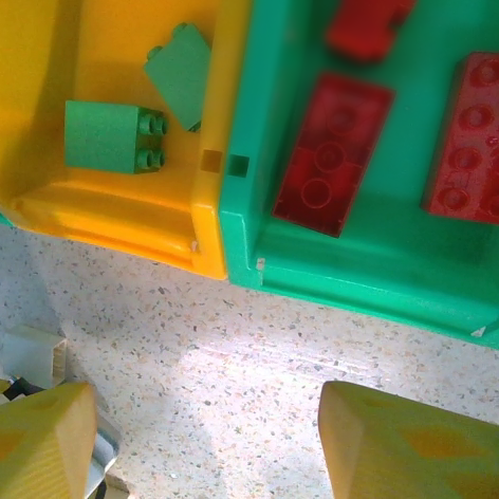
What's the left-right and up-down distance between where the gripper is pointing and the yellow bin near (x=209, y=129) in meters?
Right by 0.001 meters / up by 0.047 meters.

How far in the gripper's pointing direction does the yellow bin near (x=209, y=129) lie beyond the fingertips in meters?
About 0.071 meters.

